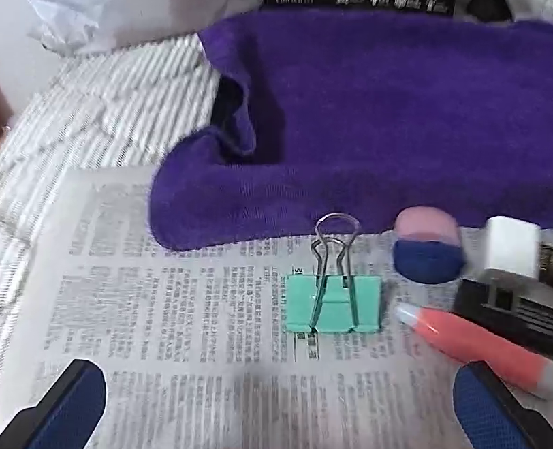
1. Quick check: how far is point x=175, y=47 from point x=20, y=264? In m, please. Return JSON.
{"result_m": 0.258}
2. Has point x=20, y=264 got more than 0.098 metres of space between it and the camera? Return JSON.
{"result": true}
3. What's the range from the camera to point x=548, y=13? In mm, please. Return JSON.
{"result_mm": 318}
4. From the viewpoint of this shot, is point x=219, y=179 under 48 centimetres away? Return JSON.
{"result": true}
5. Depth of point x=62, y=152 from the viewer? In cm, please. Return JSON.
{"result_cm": 28.2}
